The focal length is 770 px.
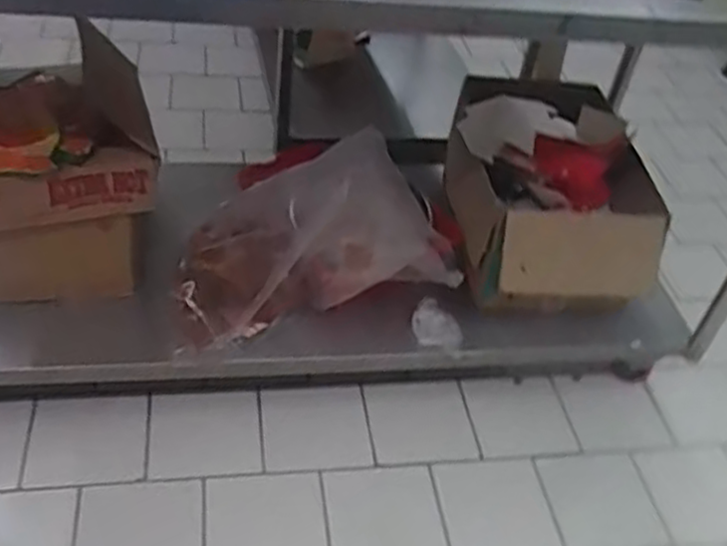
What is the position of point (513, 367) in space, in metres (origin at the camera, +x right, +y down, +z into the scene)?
(0.285, 0.179, 1.470)

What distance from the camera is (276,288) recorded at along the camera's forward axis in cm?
126.0

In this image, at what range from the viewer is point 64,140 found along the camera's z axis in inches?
43.62

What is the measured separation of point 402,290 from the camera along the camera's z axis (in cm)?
134.0

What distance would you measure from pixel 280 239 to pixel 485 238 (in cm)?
35.3

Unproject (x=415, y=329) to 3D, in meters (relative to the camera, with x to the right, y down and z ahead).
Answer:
(0.095, 0.102, 1.398)

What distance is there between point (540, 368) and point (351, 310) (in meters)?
0.407

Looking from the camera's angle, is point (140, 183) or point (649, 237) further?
point (649, 237)

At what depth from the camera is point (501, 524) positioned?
1300mm

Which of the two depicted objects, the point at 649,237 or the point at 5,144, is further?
the point at 649,237

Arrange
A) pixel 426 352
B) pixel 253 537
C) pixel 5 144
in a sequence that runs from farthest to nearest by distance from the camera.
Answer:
pixel 426 352 → pixel 253 537 → pixel 5 144

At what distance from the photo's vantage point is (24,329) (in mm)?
1272

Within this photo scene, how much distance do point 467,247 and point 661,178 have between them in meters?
0.939

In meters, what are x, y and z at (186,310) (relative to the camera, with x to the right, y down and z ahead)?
(-0.295, 0.062, 1.291)

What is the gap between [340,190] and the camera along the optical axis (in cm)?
118.6

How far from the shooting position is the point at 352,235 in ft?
4.121

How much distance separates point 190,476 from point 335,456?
246 mm

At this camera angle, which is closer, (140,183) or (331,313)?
(140,183)

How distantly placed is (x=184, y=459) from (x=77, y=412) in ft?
0.664

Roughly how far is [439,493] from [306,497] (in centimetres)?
22.9

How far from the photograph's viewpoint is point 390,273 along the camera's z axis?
129.4 centimetres

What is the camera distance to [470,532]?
4.197 feet

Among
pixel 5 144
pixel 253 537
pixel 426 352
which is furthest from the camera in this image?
pixel 426 352
